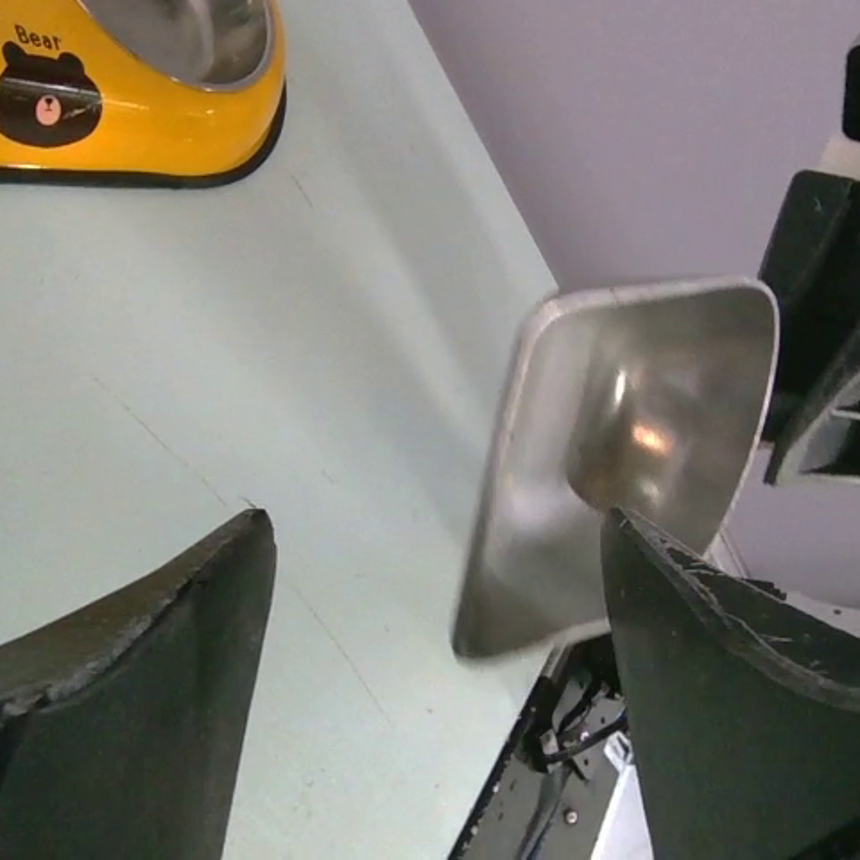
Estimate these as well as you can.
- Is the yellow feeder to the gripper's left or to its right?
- left
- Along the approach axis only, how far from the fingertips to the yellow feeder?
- 0.26 metres
